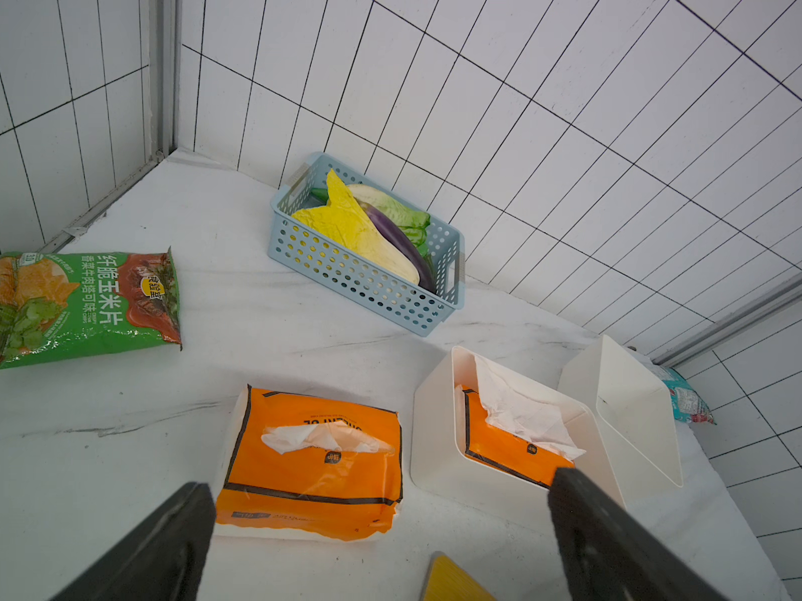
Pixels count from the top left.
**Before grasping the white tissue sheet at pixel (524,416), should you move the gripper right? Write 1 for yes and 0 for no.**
1

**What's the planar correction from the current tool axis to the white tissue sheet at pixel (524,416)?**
18.1 cm right and 19.1 cm down

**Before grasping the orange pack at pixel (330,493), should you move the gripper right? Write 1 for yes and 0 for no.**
0

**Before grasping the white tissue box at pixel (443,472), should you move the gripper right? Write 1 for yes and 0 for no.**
1

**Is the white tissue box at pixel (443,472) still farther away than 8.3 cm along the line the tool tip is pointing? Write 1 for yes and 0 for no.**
1

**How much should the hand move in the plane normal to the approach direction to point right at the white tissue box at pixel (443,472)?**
8.1 cm right and 20.5 cm down

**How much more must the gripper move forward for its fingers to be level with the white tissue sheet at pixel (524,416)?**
22.2 cm

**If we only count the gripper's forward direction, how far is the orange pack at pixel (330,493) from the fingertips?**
10.7 cm

